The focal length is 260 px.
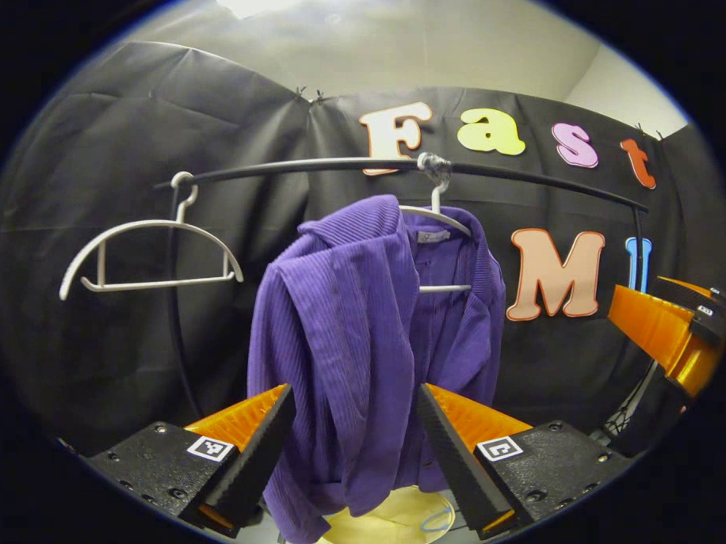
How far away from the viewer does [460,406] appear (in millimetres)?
106

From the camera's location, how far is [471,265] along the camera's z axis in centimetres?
29.5

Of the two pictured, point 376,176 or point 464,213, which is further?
point 376,176

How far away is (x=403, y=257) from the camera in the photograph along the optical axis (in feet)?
0.630

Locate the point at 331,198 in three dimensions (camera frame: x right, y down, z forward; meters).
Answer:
(-0.103, -0.278, 0.804)

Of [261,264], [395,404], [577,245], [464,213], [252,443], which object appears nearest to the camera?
[252,443]

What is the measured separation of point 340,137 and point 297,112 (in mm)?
264

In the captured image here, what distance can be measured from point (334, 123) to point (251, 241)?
24.64 inches

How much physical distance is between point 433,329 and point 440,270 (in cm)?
8.1

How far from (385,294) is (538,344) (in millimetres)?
617

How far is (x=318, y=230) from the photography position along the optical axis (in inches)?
6.79

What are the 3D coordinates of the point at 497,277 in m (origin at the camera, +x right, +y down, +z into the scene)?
(0.183, 0.008, 0.312)

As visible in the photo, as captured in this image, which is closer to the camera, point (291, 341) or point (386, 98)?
point (291, 341)

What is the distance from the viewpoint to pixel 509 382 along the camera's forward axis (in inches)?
22.19

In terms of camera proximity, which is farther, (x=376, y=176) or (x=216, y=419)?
(x=376, y=176)

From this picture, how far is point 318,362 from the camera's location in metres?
0.141

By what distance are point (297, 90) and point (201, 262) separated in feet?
3.089

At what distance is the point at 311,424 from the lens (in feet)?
0.504

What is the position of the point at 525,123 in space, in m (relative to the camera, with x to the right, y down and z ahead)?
(0.524, -0.544, 0.550)

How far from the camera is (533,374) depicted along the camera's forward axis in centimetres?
53.9

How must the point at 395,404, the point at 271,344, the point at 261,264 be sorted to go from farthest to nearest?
the point at 261,264, the point at 395,404, the point at 271,344

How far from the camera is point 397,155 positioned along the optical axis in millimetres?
720

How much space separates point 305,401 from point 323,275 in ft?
0.330
